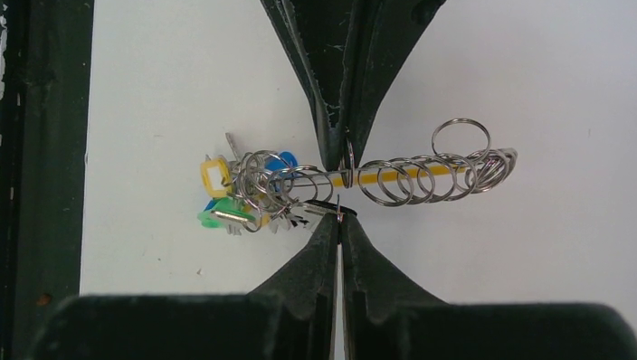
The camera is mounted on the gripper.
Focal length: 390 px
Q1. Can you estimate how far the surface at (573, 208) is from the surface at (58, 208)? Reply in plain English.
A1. The actual distance between the surface at (58, 208) and the surface at (573, 208) is close to 50.0 cm.

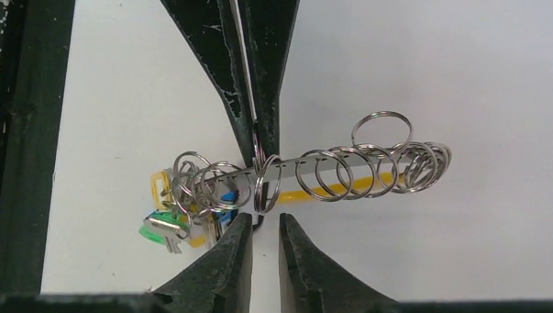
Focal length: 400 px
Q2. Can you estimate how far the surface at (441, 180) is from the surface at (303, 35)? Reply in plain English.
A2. The actual distance between the surface at (303, 35) and the surface at (441, 180) is close to 18.8 cm.

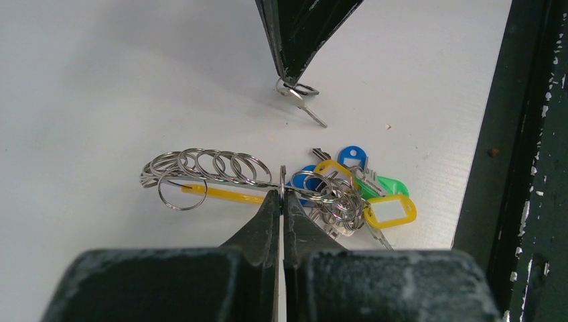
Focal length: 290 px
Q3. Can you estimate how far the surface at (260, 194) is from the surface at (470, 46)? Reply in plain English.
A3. The actual distance between the surface at (470, 46) and the surface at (260, 194) is close to 22.7 cm.

